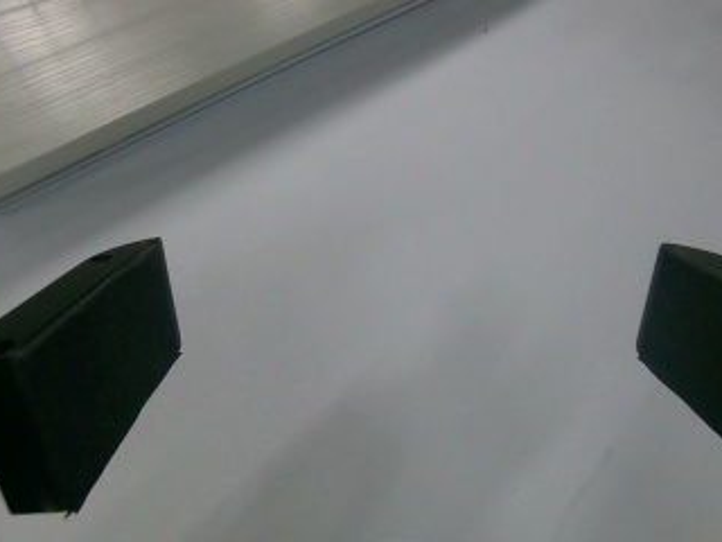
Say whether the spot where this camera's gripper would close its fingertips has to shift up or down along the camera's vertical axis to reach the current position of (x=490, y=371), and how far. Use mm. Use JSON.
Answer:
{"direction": "down", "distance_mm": 30}

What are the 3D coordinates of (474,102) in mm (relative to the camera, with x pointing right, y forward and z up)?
(56, 237, 82)

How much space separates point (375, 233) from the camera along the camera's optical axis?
0.189 m

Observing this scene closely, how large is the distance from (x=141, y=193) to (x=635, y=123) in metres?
0.225

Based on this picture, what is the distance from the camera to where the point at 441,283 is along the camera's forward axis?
0.176m

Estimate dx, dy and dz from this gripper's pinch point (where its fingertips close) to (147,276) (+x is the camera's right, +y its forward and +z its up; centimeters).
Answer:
(-4.8, -3.0, 0.1)

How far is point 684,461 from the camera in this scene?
13.9 cm

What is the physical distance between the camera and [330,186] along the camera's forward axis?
204 mm

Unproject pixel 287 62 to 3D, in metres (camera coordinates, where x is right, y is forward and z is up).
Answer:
(-0.037, 0.248, 0.106)

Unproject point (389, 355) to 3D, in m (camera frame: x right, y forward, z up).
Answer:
(0.009, 0.159, -0.028)

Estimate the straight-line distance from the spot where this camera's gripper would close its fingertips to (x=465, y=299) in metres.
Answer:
0.065

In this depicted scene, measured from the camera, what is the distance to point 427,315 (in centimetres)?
16.8

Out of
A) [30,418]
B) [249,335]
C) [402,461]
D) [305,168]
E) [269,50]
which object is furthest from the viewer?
[269,50]

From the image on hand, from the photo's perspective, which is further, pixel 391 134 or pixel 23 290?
pixel 391 134

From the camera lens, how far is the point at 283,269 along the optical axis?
0.587 ft

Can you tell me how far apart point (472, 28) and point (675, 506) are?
0.824 feet

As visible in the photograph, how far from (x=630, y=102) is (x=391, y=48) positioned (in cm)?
12.6

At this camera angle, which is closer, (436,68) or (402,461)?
(402,461)

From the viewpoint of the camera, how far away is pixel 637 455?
140mm

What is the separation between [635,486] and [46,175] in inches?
9.25

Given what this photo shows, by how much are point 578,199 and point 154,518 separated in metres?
0.187

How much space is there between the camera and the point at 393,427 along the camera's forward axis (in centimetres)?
14.5

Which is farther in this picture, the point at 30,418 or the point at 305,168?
the point at 305,168

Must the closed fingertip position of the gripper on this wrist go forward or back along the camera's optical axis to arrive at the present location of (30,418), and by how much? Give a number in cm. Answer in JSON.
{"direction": "back", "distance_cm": 5.4}

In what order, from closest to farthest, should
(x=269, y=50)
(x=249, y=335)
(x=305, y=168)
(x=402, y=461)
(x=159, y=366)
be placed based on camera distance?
(x=159, y=366)
(x=402, y=461)
(x=249, y=335)
(x=305, y=168)
(x=269, y=50)

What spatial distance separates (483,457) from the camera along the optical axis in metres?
0.140

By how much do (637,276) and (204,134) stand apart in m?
0.189
